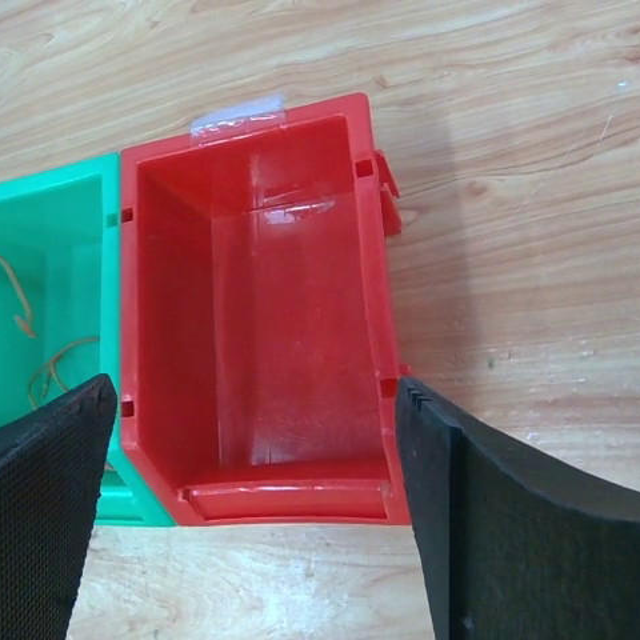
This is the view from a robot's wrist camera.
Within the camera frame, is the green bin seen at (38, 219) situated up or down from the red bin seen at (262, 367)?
up
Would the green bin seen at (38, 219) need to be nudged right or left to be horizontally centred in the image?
right
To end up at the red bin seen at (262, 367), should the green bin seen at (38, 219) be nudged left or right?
right
